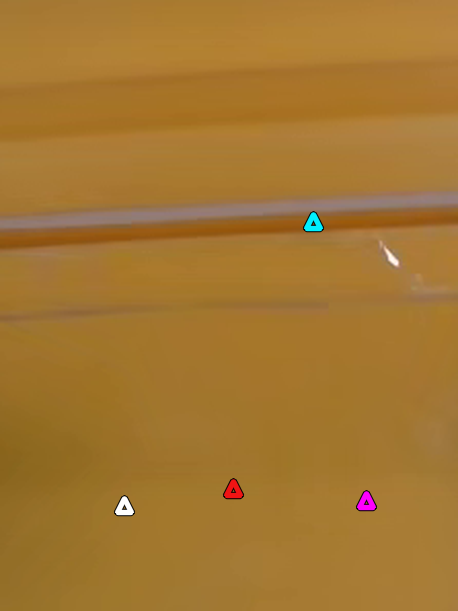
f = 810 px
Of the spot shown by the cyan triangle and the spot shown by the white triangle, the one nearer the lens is the spot shown by the cyan triangle.
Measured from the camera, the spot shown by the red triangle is 26 cm away.
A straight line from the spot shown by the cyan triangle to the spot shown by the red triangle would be 12 cm long.
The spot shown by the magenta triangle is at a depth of 26 cm.
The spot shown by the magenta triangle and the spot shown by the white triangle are 8 cm apart.
